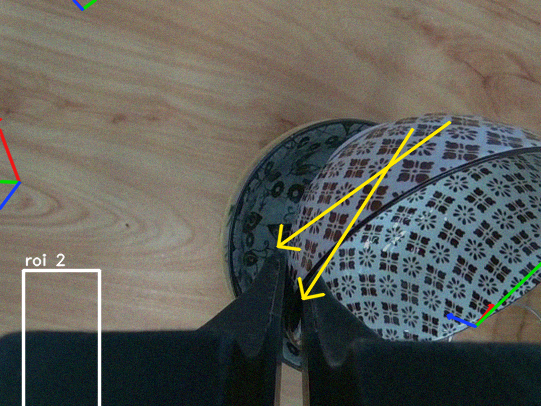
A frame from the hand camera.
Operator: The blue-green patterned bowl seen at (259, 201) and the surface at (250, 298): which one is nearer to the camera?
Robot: surface at (250, 298)
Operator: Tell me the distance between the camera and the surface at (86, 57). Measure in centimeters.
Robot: 26.2
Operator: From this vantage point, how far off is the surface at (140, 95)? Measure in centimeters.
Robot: 26.6
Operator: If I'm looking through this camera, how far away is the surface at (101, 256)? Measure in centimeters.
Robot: 26.3
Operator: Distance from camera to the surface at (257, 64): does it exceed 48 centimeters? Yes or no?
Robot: no
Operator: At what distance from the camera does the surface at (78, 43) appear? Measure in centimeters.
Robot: 26.1
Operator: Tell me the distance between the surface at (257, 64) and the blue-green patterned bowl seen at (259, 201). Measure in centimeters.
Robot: 12.3
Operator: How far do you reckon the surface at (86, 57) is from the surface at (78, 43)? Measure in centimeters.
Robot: 1.0
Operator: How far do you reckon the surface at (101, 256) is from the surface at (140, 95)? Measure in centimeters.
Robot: 10.8
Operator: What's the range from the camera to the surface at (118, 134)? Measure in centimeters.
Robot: 26.4
